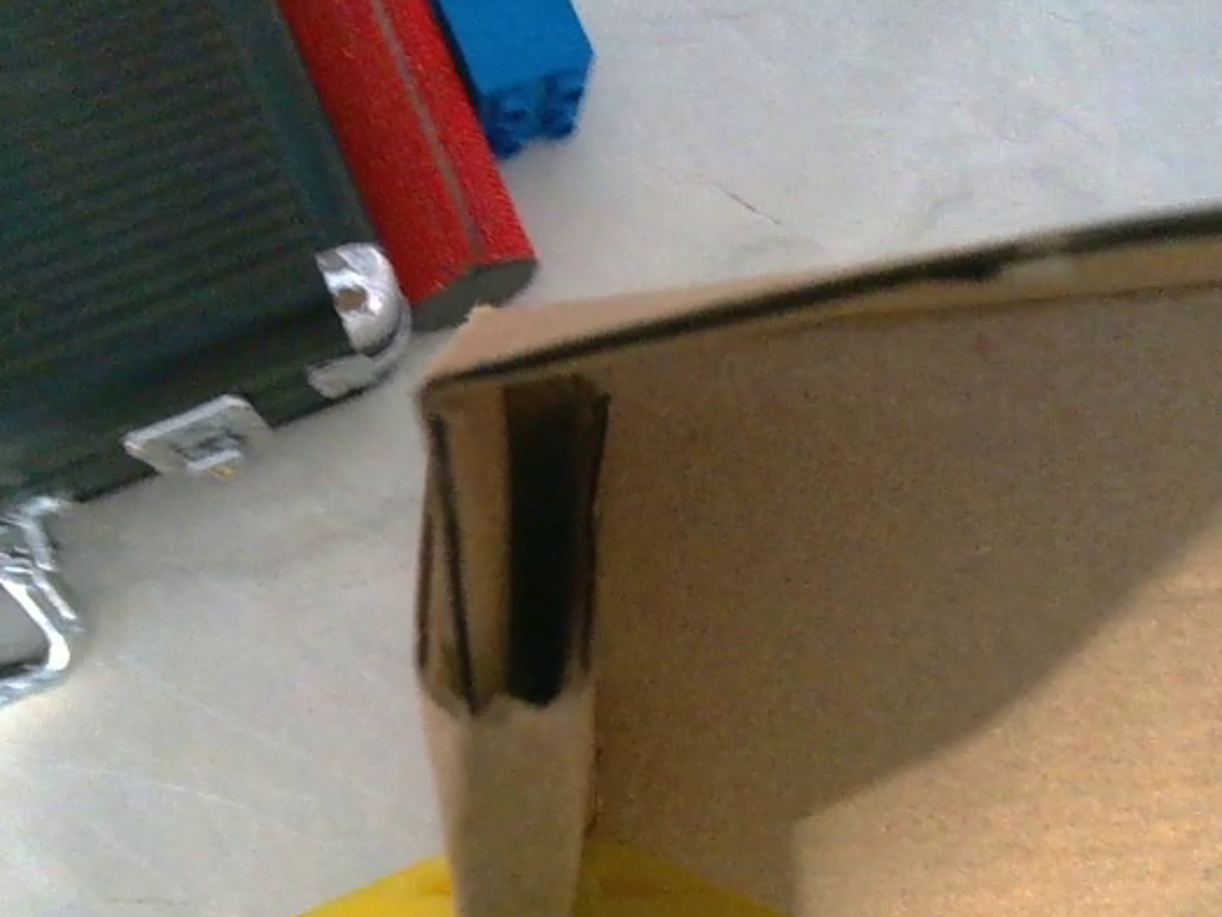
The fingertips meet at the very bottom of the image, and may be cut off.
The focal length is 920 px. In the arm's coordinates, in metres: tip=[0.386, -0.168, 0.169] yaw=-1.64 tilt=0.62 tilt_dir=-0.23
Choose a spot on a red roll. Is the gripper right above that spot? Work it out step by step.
Red roll: pixel (390, 87)
Going straight down, the gripper lands at: (469, 768)
Gap right in the image ≈ -0.021 m
Gap up in the image ≈ 0.160 m
Image right, in the arm's axes = (cos(yaw), sin(yaw)) = (cos(-1.64), sin(-1.64)) = (-0.069, -0.998)
Image up, in the arm's axes = (-sin(yaw), cos(yaw)) = (0.998, -0.069)
Move = gap right × image right + gap up × image up = -0.021 × (-0.069, -0.998) + 0.160 × (0.998, -0.069) = (0.161, 0.010) m
New position = tip + move = (0.386, -0.168) + (0.161, 0.010) = (0.547, -0.158) m
Distance to move = √(0.161² + 0.010²) = 0.161 m
Lined up (within 0.02 m)? 0.161 ≥ 0.02, so no
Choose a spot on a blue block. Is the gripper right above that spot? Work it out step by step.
Blue block: pixel (521, 45)
Going straight down, the gripper lands at: (469, 768)
Gap right in the image ≈ 0.011 m
Gap up in the image ≈ 0.179 m
Image right, in the arm's axes = (cos(yaw), sin(yaw)) = (cos(-1.64), sin(-1.64)) = (-0.069, -0.998)
Image up, in the arm's axes = (-sin(yaw), cos(yaw)) = (0.998, -0.069)
Move = gap right × image right + gap up × image up = 0.011 × (-0.069, -0.998) + 0.179 × (0.998, -0.069) = (0.178, -0.023) m
New position = tip + move = (0.386, -0.168) + (0.178, -0.023) = (0.564, -0.191) m
Distance to move = √(0.178² + (-0.023)²) = 0.179 m
Lined up (within 0.02 m)? 0.179 ≥ 0.02, so no
